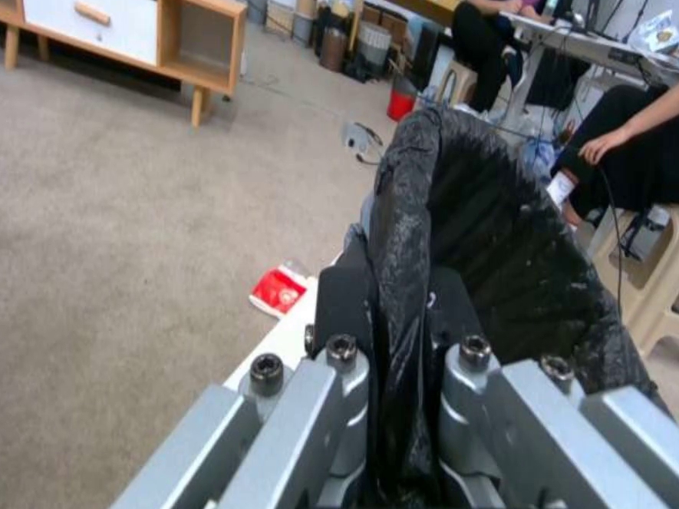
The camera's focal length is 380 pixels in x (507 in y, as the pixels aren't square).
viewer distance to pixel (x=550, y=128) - 10.7 ft
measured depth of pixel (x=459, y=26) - 7.8 ft
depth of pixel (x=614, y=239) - 4.9 ft
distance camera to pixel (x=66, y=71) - 5.3 ft
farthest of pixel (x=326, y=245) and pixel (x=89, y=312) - pixel (x=326, y=245)
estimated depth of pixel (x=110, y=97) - 5.2 ft
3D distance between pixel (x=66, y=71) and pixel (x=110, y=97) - 0.8 ft
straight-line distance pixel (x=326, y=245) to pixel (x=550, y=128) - 9.5 ft
